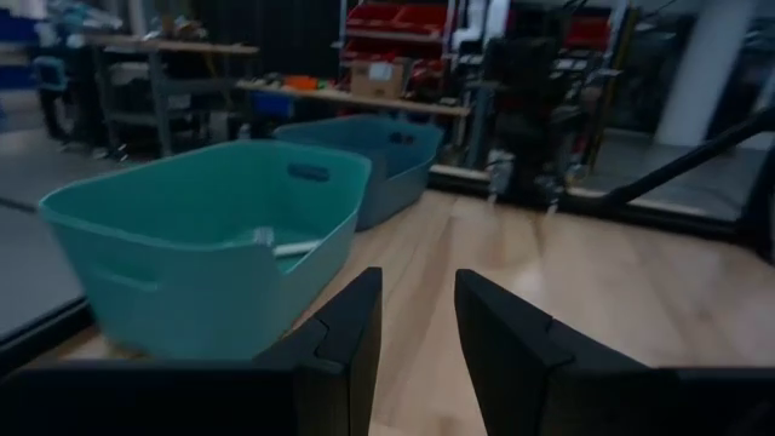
Relative to the jaws, the side-to-side position of the teal bin at (197, 296) is 137 mm left.
In the eye-in-hand camera, the up/down gap between the gripper's aim and the teal bin at (197, 296) is 78 mm down.
In the pointing direction, the distance still to close between the jaws and the teal bin at (197, 296) is 128 mm.
